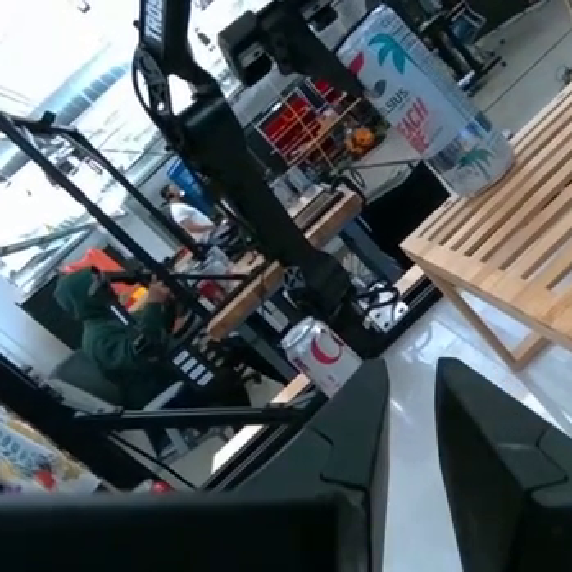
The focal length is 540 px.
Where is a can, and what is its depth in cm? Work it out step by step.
Pixel: (322, 354)
Opposite edges: (301, 371), (336, 336)
Span in pixels = sqrt((336 - 301)**2 + (371 - 336)**2) = 49 px
Real span ~ 6.3 cm
Depth = focal length * real span / span in pixels = 540 * 6.3 / 49 = 69.4 cm
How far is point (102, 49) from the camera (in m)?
4.475
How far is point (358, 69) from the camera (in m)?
0.399
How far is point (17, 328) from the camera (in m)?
4.124
